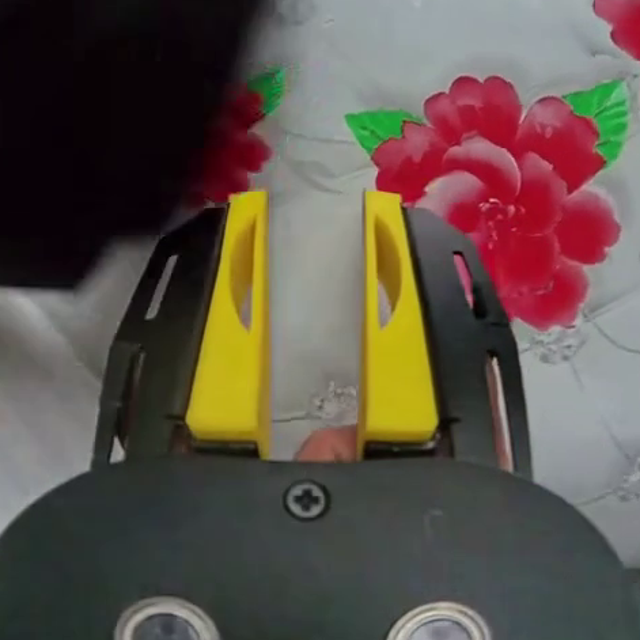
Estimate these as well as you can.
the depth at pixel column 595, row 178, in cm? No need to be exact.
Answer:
Estimated at 20cm.
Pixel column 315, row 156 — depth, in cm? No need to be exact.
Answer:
Close to 23cm.
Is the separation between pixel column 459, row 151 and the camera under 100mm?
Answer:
No.
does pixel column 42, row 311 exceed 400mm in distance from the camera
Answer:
No.
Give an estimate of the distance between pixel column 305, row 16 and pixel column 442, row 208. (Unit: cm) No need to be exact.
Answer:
Somewhere around 17cm.
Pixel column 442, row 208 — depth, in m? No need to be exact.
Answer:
Looks like 0.22m.
